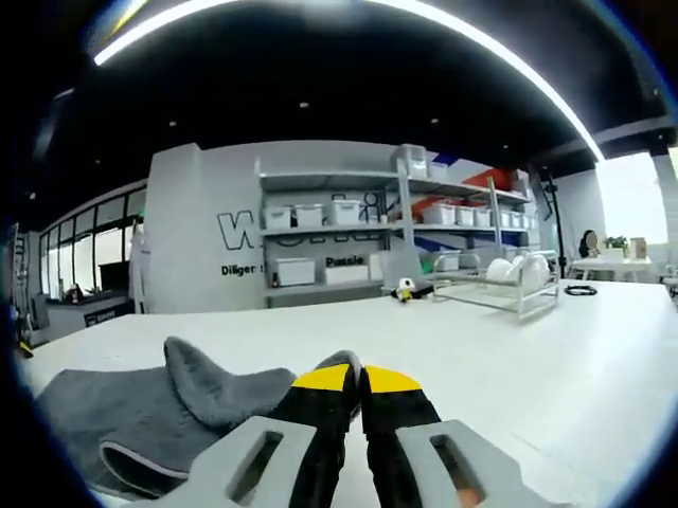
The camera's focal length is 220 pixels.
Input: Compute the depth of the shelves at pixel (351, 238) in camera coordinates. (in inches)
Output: Around 109.8 in.
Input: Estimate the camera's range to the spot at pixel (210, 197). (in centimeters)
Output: Around 226.4 cm.
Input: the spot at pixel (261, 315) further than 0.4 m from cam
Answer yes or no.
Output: Yes.
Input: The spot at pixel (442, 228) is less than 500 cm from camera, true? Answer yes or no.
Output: Yes.
